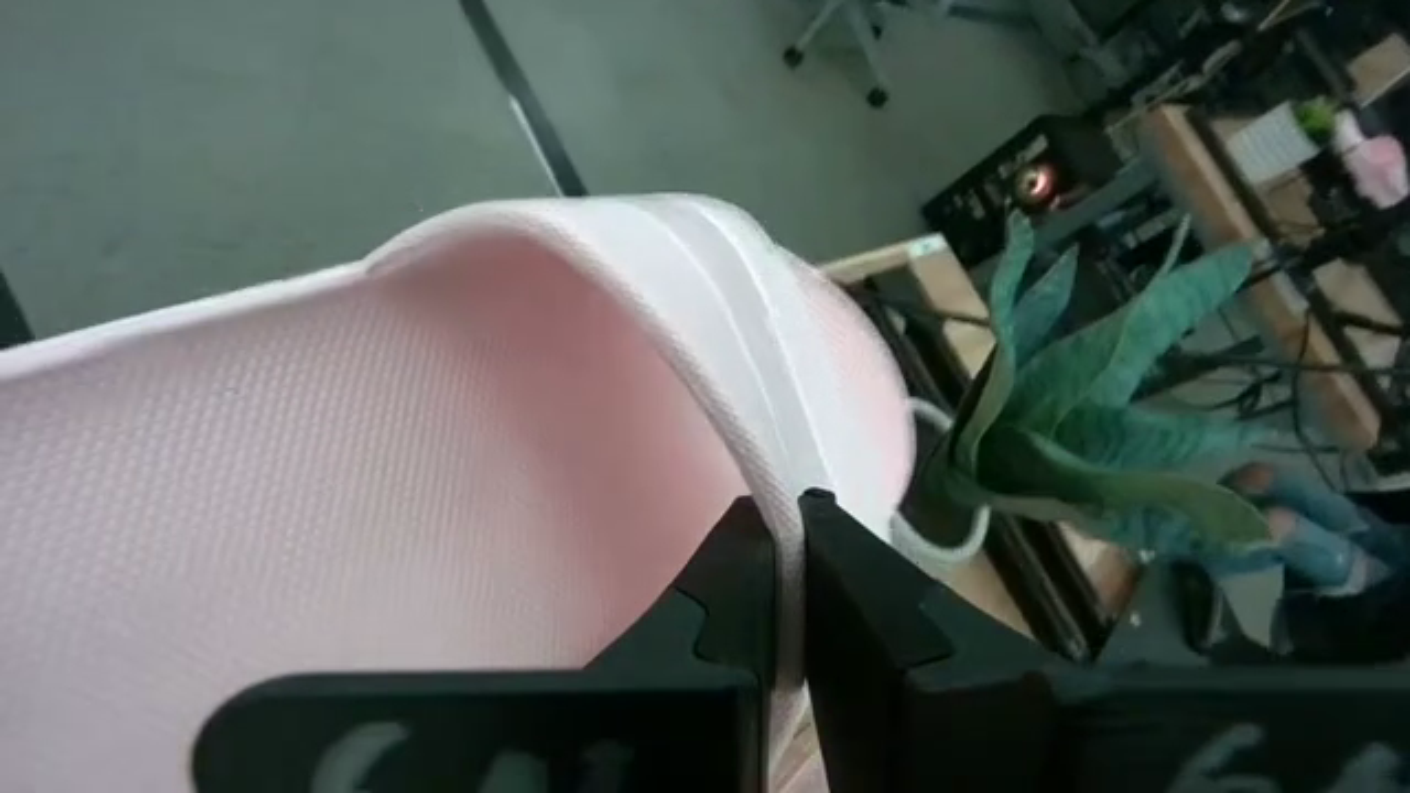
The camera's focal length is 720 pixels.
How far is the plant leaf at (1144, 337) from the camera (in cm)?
34.9
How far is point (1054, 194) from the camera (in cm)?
204.7
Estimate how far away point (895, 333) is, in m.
0.53
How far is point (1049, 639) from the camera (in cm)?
51.2
